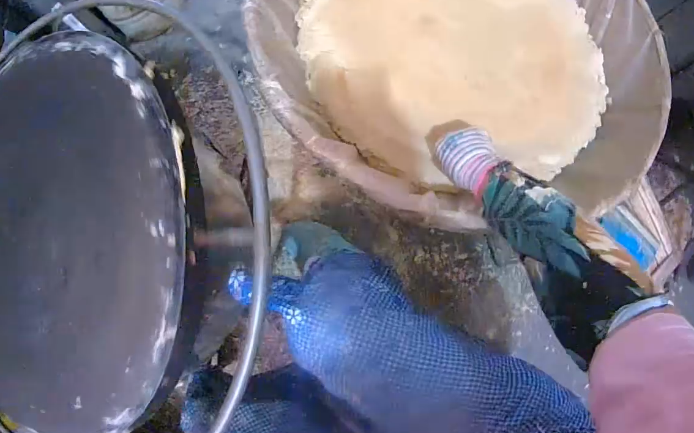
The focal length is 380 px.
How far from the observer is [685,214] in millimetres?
835

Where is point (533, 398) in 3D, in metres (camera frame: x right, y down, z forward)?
(0.202, 0.202, 0.341)

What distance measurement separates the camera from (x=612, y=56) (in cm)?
56.6

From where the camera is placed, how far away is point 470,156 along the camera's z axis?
0.495m

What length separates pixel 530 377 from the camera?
36.5 cm

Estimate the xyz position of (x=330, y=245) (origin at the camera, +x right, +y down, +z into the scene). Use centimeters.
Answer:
(-3.6, 6.3, 81.9)

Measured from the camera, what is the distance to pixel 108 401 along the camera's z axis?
368 millimetres

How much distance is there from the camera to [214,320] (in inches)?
23.04

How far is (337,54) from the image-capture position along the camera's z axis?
0.626 m

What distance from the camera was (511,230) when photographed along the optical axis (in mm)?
383

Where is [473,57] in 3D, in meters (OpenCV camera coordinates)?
(0.236, -0.296, 0.631)

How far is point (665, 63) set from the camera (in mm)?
457
